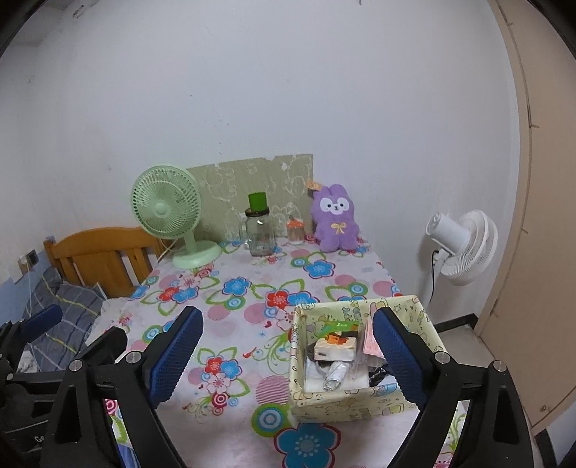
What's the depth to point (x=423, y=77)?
About 58.8 centimetres
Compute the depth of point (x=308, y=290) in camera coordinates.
About 51.6 centimetres
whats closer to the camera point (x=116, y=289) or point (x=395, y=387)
Point (x=395, y=387)
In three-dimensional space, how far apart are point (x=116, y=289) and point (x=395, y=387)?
About 118.0 centimetres
